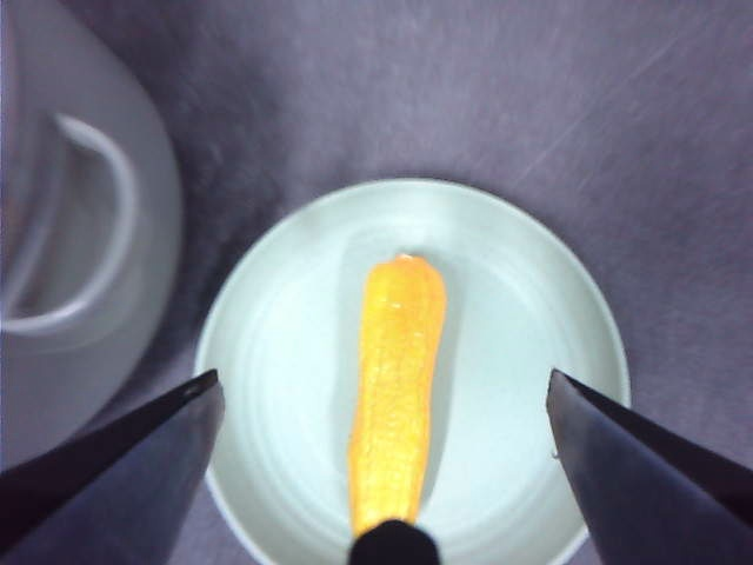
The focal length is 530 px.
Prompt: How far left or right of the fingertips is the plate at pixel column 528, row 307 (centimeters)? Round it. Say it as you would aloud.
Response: Right: seven centimetres

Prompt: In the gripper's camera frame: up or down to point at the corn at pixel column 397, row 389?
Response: Down

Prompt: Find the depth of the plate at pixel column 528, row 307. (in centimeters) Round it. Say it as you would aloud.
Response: Twenty-seven centimetres

